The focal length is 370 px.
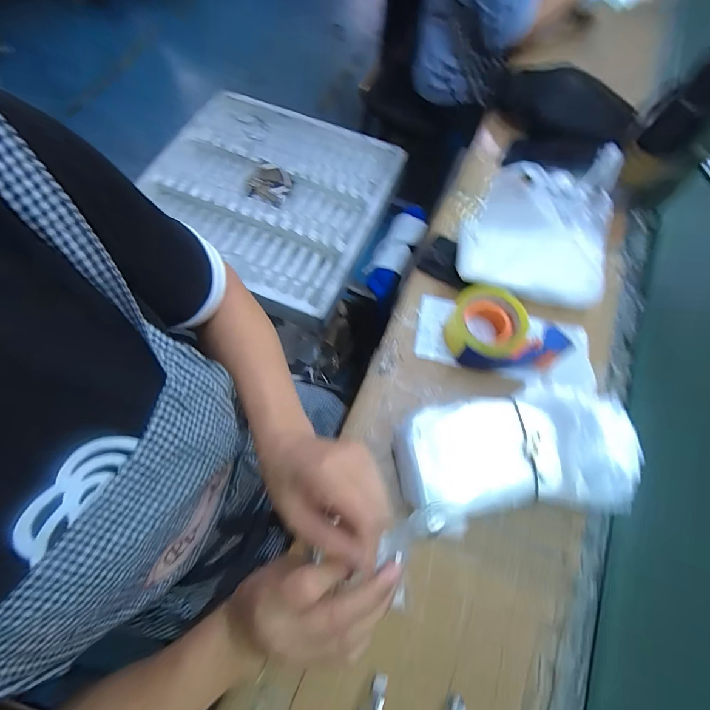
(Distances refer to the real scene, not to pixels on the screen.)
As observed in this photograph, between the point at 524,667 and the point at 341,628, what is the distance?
0.291 metres

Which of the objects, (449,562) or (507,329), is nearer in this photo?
(449,562)

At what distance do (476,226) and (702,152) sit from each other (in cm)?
34.1

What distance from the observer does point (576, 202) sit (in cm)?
52.0

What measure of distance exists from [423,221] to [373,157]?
21.2 cm

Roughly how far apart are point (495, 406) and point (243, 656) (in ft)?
1.146

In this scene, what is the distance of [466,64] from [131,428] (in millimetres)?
1073

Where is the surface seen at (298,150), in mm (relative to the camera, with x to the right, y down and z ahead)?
(-149, -542, 969)

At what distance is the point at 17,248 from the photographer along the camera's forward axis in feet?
0.584

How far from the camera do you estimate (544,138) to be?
2.332 feet

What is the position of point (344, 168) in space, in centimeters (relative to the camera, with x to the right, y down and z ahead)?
(-2.8, -48.6, 95.1)

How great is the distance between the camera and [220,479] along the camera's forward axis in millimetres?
359

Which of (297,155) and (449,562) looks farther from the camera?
(297,155)

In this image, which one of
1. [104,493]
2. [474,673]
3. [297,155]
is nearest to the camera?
[104,493]

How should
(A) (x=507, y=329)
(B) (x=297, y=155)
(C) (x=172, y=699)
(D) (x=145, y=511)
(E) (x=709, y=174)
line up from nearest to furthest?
1. (D) (x=145, y=511)
2. (C) (x=172, y=699)
3. (A) (x=507, y=329)
4. (E) (x=709, y=174)
5. (B) (x=297, y=155)

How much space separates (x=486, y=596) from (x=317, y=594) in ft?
0.919

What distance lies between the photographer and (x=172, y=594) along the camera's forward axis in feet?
1.453

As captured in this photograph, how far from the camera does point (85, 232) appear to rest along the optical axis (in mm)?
195

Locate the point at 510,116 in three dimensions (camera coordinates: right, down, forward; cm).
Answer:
(31.2, -47.8, 73.3)

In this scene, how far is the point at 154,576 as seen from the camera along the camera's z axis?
11.91 inches

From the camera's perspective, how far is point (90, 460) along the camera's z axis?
0.217 metres

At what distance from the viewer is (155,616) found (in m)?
0.462
